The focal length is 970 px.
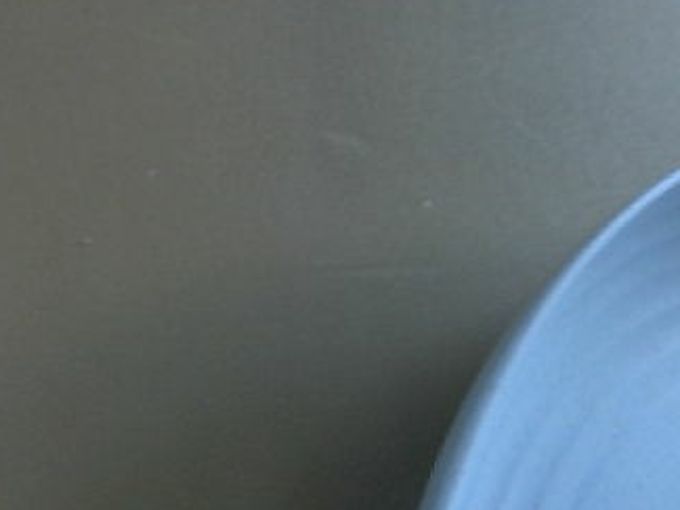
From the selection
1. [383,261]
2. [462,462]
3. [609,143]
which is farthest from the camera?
[609,143]

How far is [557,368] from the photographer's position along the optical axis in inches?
7.18

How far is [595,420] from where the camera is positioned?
0.622ft

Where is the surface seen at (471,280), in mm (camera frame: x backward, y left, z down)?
(-209, -28, 5)

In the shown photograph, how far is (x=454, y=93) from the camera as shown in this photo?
0.212 metres

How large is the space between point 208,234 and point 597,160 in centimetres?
9.2

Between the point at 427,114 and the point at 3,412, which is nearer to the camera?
the point at 3,412

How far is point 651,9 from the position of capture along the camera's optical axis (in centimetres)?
23.2

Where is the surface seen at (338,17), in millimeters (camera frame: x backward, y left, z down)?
(-205, 0, -50)

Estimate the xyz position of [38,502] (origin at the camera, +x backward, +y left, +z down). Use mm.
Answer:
(-176, 55, 45)

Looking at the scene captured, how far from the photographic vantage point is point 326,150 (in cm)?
20.1

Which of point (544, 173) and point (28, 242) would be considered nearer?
point (28, 242)

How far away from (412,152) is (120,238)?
0.211 feet

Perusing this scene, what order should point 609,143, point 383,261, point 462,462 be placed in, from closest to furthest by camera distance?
1. point 462,462
2. point 383,261
3. point 609,143

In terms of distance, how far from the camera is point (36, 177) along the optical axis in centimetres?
18.2

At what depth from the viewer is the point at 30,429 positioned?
17.7 cm

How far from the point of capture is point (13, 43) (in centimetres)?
18.2

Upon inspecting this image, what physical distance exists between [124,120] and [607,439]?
11.3cm

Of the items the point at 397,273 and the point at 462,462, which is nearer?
the point at 462,462

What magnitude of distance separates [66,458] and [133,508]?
16 millimetres

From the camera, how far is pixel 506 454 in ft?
0.586

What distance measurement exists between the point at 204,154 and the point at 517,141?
0.231 feet

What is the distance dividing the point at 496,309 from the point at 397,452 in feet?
0.123
